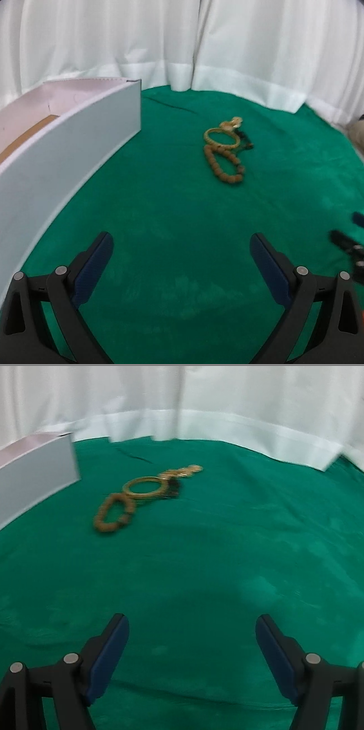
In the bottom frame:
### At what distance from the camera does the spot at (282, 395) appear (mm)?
344 mm

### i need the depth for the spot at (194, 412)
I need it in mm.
460 mm

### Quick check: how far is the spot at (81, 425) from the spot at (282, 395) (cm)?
60.1 cm

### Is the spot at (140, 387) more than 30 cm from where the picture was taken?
yes

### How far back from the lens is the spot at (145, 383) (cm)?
44.2 cm

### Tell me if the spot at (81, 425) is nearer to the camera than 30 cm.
no

